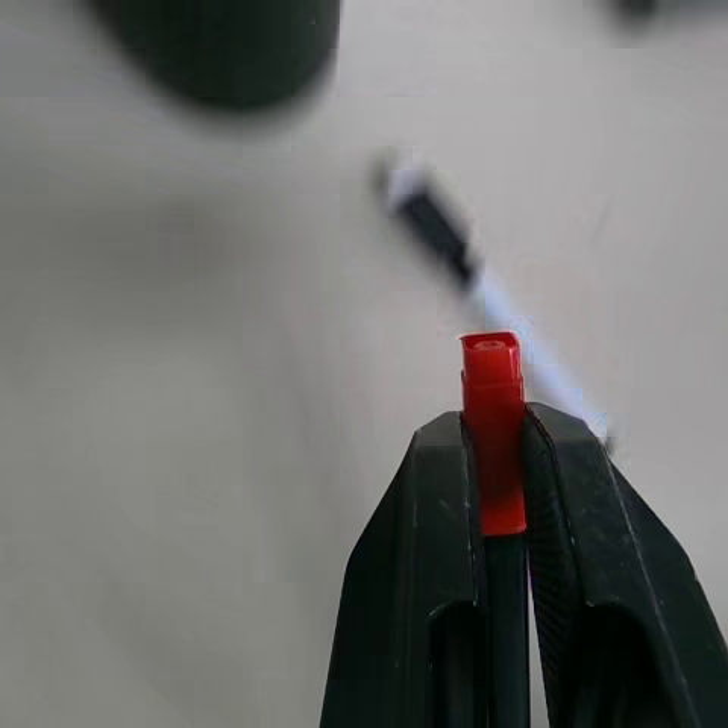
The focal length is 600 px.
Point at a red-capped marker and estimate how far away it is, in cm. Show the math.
Location: (492, 378)
Endpoints: (489, 334), (502, 534)
Size in pixels = √((502 − 489)² + (534 − 334)²) = 200 px
Real size ≈ 3.2 cm
Depth = focal length × real size / size in pixels = 600 × 3.2 / 200 = 9.6 cm
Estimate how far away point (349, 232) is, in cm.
17.5
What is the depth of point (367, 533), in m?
0.070
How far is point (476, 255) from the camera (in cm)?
18.2
